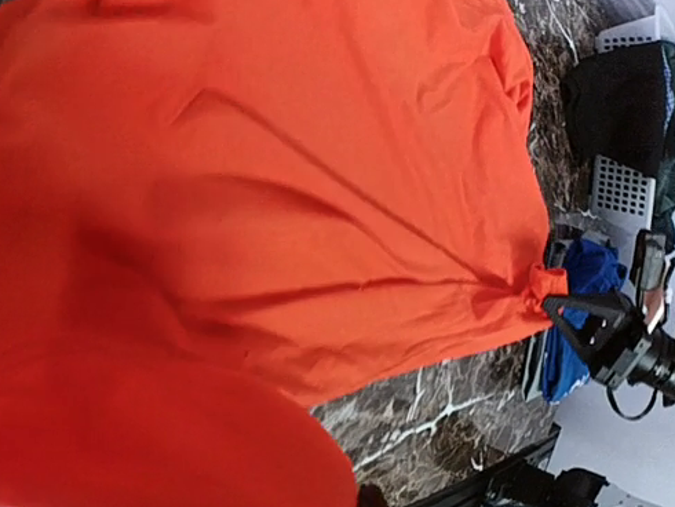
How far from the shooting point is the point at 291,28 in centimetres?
23.9

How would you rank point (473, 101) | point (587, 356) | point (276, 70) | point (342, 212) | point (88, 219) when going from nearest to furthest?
point (88, 219) < point (276, 70) < point (342, 212) < point (473, 101) < point (587, 356)

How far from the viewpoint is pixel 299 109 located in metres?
0.253

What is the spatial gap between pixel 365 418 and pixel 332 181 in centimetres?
19.9

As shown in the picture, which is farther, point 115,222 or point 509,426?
point 509,426

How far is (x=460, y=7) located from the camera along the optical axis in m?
0.317

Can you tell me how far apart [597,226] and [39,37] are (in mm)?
758

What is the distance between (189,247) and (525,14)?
1.345 feet

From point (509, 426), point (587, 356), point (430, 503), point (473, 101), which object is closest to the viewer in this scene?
point (473, 101)

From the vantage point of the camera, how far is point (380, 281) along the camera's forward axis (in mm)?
317

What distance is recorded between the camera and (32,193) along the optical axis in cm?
16.5

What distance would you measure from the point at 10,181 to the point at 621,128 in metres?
0.645

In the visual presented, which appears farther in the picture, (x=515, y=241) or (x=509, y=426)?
(x=509, y=426)

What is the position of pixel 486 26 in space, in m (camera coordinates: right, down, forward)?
(0.117, -0.179, 0.331)

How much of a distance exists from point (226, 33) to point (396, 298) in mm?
205

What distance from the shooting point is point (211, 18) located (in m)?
0.204

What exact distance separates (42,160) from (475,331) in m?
0.340

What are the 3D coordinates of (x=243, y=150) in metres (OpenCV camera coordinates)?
(-0.048, -0.052, 0.233)

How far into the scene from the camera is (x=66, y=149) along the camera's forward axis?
173mm

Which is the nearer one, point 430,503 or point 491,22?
point 491,22

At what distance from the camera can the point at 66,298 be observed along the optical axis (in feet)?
0.587

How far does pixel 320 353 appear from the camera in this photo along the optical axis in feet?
0.980

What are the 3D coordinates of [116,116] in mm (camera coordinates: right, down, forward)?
(-97, -60, 185)
